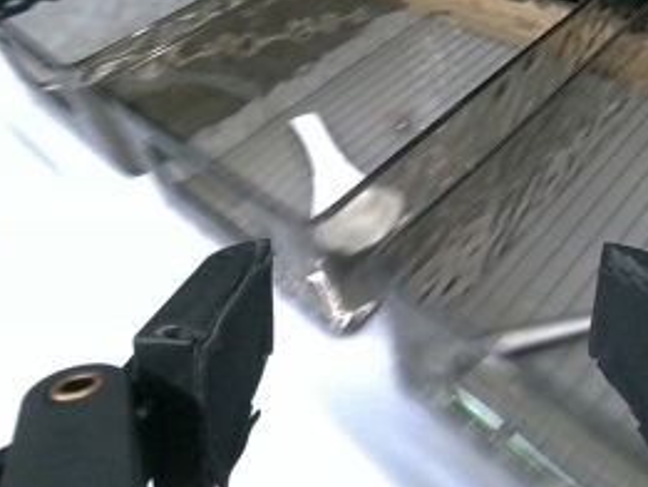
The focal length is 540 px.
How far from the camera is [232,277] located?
0.083 meters

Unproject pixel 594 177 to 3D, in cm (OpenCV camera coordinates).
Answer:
(14.2, -3.4, 26.9)

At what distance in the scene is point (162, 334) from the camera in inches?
2.70

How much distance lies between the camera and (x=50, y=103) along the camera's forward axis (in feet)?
1.242

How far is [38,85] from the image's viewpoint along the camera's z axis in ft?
1.211

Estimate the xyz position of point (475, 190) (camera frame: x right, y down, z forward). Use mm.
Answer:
(56, -20, 195)

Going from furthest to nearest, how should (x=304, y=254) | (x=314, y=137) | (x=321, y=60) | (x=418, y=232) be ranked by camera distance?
(x=321, y=60) > (x=314, y=137) > (x=304, y=254) > (x=418, y=232)

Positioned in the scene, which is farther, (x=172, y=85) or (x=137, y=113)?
(x=172, y=85)

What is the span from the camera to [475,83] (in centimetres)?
33.7

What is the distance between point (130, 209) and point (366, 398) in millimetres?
182

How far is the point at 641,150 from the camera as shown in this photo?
276 mm

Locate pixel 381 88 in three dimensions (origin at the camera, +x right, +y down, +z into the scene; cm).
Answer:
(3.8, -10.2, 35.3)

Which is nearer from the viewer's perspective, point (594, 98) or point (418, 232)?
point (418, 232)

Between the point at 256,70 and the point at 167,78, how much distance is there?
58 millimetres

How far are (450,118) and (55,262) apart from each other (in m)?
0.224

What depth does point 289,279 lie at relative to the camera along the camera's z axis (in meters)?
0.236

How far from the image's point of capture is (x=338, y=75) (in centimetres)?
37.0

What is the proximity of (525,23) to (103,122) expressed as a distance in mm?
273

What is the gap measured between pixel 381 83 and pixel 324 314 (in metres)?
0.188

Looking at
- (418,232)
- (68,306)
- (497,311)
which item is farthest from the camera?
(68,306)

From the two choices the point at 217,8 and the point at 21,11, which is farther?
the point at 21,11

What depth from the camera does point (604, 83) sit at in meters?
0.248
